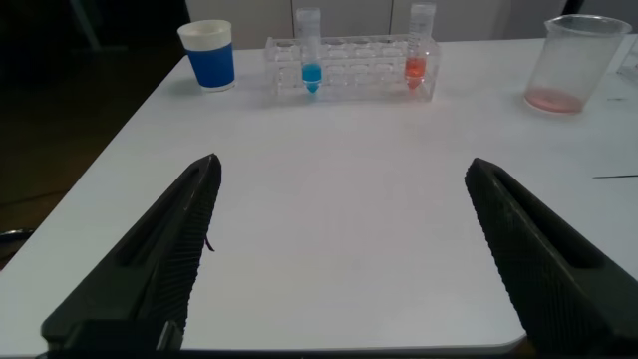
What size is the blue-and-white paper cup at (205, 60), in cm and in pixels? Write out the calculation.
Real size ≈ 10.6 cm
Endpoints: (203, 20), (208, 90)
Size in pixels = √((208 - 203)² + (90 - 20)²) = 70 px
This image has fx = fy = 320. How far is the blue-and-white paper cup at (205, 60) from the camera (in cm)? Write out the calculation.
Distance from the camera = focal length · real size / size in pixels = 320 · 10.6 / 70 = 48.5 cm
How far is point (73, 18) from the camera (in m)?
2.93
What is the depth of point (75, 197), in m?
0.34
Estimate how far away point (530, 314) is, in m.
0.08
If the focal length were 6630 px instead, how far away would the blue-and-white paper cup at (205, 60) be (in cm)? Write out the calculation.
Distance from the camera = focal length · real size / size in pixels = 6630 · 10.6 / 70 = 1004.0 cm
